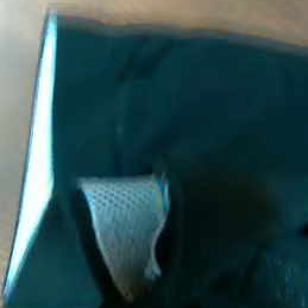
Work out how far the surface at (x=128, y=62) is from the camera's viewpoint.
26.5 cm
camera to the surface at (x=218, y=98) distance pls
29.0 cm
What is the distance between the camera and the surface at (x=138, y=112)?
26.8 cm
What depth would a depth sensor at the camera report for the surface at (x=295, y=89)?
31.4 cm
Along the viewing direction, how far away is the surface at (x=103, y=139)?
25.9 cm
